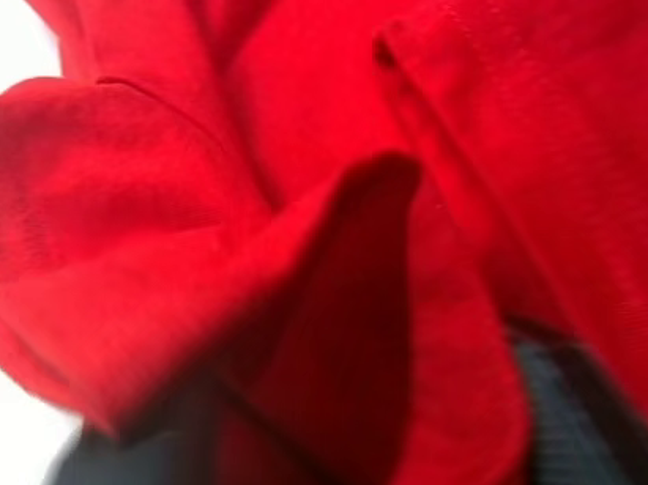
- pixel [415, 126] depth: 4.1 inches.
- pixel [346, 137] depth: 4.4 inches.
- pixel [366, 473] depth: 3.0 inches.
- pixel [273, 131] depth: 4.6 inches.
